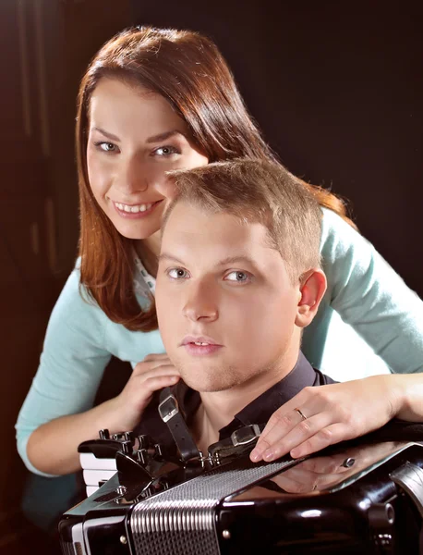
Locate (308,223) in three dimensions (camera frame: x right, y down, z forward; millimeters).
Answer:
(129, -72, 1063)

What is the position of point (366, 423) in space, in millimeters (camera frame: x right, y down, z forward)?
(186, 175, 953)

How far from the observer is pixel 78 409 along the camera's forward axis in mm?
1383

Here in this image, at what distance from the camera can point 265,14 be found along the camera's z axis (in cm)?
122

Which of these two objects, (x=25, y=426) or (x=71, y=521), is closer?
(x=71, y=521)

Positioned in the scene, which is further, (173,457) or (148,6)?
(148,6)

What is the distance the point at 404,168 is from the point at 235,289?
40 centimetres

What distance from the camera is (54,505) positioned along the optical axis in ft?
4.54

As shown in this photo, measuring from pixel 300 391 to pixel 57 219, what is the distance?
0.63 meters

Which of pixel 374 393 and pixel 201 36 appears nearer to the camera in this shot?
pixel 374 393

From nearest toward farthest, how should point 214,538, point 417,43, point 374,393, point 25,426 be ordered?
point 214,538, point 374,393, point 417,43, point 25,426

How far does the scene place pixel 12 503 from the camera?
144cm

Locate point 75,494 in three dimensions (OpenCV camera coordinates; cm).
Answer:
(-24, 38, 139)

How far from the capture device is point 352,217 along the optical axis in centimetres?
125

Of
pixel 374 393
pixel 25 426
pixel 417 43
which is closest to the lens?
pixel 374 393

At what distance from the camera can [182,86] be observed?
1.14 m

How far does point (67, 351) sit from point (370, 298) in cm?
52

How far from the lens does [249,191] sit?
1.00 metres

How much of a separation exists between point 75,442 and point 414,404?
1.87 feet

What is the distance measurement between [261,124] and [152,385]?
0.43 m

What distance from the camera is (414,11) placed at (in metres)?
1.17

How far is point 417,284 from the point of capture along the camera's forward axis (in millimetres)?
1240

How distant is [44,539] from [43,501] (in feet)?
0.25
